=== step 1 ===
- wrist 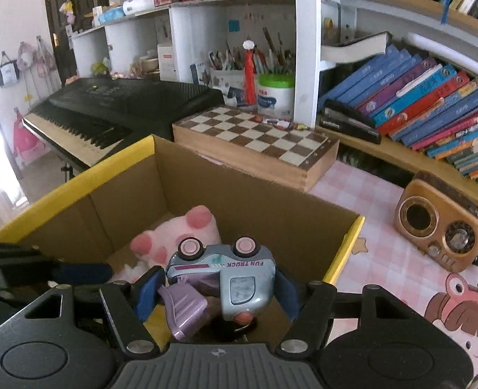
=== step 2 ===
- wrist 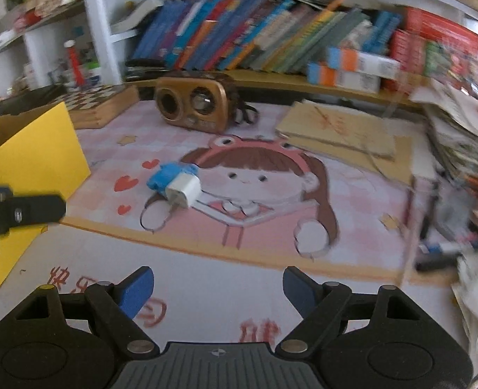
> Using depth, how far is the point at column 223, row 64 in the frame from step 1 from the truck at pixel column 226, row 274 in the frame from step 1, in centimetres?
71.1 cm
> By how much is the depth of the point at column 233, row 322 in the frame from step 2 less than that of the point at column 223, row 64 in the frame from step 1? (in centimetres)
51.2 cm
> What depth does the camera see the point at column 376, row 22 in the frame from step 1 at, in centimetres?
47.3 cm
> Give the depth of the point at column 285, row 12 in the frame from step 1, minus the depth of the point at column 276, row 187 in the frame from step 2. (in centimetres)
32.0 cm
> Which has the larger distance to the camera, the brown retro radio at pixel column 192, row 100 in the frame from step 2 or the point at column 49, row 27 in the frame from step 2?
the point at column 49, row 27 in the frame from step 2
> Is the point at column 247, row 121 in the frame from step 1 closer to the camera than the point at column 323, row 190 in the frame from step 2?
no
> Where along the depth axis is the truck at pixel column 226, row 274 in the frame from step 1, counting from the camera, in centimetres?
11.4 cm
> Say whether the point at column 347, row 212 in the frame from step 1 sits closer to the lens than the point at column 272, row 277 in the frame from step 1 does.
no
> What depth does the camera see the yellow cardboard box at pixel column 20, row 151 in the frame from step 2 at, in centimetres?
21.1 cm
